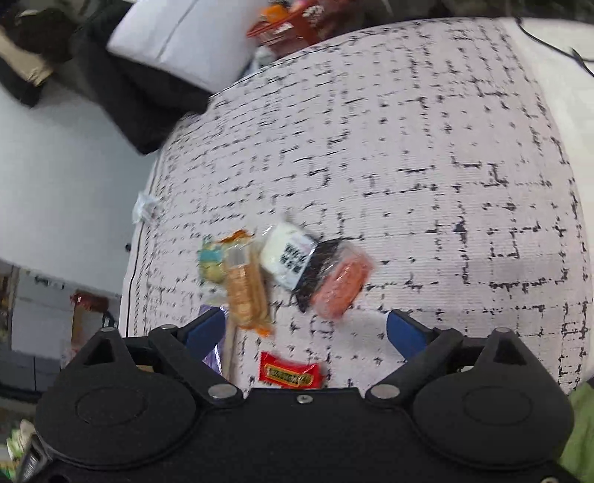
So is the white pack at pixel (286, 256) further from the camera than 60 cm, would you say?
no

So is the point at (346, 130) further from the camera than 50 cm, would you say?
no

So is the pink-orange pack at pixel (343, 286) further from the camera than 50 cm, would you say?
no

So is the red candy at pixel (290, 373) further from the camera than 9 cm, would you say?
yes

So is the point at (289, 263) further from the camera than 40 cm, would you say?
no

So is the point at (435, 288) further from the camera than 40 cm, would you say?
no

